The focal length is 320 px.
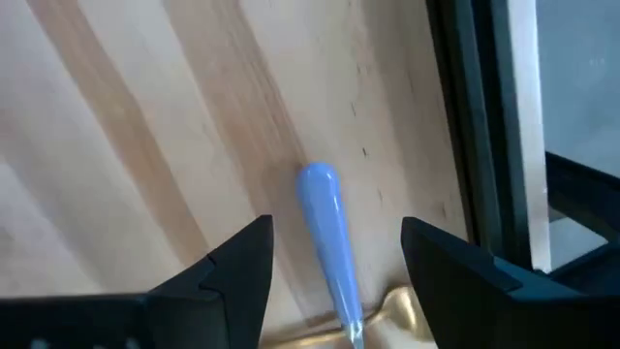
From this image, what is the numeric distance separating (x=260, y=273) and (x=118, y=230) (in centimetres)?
10.3

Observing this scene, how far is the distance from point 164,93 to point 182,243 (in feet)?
0.236

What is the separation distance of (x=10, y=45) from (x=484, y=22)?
0.596 ft

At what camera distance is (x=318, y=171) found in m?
0.140

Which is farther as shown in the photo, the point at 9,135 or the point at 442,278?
the point at 9,135

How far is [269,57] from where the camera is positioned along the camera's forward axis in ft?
0.422

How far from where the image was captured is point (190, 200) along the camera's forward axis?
14.7 cm

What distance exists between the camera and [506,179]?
143 mm

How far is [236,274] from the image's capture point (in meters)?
0.065

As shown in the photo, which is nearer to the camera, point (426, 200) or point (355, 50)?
point (355, 50)

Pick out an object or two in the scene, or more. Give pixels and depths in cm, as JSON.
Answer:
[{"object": "gold spoon", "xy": [402, 309], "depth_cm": 17.7}, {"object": "purple-handled spoon", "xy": [325, 218], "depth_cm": 14.5}]

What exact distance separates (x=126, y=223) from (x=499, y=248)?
7.15 inches

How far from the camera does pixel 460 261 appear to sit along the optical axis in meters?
0.072

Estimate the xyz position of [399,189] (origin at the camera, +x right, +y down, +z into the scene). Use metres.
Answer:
(0.041, 0.007, 0.155)

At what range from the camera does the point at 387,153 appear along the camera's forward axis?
0.485 feet

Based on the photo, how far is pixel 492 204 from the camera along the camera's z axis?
146mm

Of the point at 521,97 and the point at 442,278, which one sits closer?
the point at 442,278

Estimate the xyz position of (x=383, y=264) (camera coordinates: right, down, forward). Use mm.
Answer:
(36, 48, 168)
